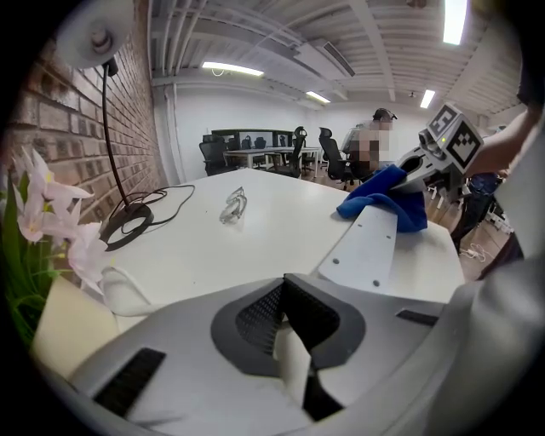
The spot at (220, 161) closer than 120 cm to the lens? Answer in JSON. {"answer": false}
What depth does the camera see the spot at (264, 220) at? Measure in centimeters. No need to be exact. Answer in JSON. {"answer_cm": 22}
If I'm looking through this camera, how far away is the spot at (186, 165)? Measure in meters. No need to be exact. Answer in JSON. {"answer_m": 2.67}
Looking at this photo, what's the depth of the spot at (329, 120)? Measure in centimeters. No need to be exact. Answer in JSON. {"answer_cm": 413}
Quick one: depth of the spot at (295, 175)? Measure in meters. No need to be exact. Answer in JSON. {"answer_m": 2.02}
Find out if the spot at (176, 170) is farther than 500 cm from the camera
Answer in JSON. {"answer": false}
